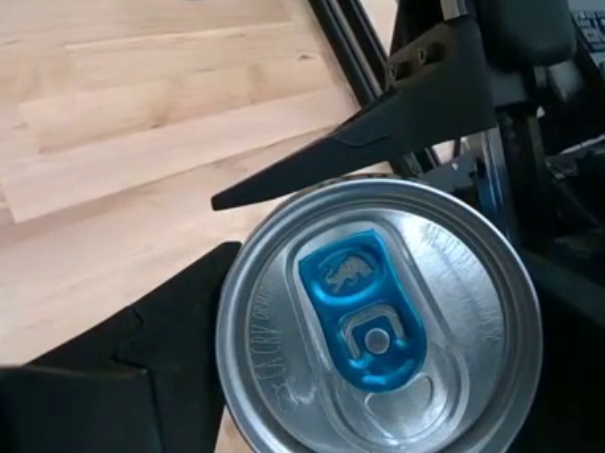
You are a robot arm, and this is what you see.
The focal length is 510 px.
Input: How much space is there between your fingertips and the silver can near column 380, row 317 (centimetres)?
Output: The silver can near column 380, row 317 is 3 centimetres away.
